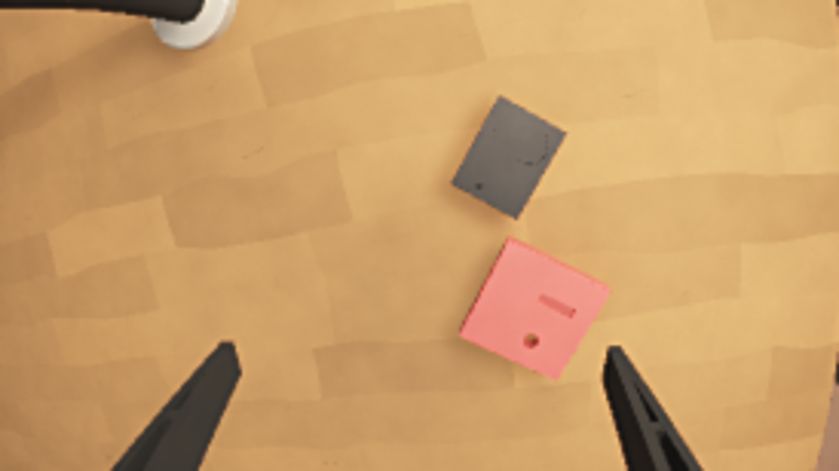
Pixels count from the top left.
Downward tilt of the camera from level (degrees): 75 deg
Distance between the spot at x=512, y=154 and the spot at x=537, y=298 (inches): 5 in
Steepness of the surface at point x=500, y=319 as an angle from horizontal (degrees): 0 deg
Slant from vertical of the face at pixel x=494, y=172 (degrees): 89 deg
